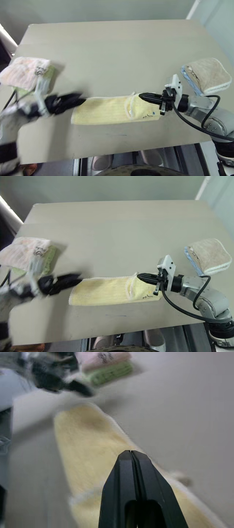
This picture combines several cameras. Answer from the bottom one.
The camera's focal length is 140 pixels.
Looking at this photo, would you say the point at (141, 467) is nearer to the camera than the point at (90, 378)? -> Yes.
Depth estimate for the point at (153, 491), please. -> Approximately 0.061 m.
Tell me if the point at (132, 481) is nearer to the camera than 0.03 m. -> No.
